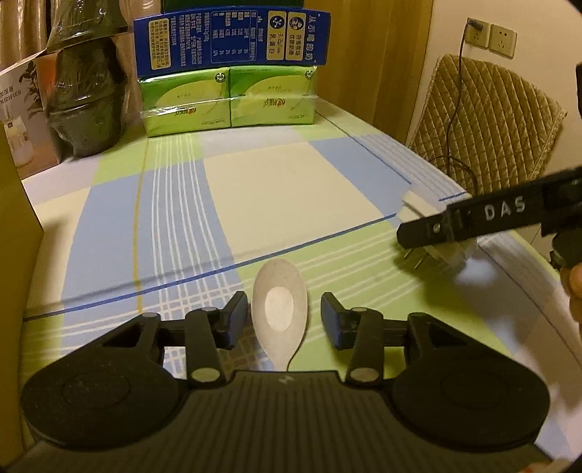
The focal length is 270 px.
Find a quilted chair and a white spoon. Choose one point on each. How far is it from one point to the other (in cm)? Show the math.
Quilted chair: pixel (487, 134), depth ≈ 54.1 cm
White spoon: pixel (279, 316), depth ≈ 15.3 cm
Gap across the image ≈ 62.4 cm
Depth gap = 54.1 - 15.3 = 38.8 cm
Straight-line distance = sqrt(gap across the image^2 + depth gap^2) = sqrt(62.4^2 + 38.8^2) = 73.5 cm
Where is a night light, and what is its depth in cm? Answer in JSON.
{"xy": [453, 252], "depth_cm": 16.0}
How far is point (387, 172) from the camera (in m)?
0.314
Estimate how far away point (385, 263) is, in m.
0.205
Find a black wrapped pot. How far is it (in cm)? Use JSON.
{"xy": [87, 102], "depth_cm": 26.0}
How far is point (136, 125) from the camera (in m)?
0.401
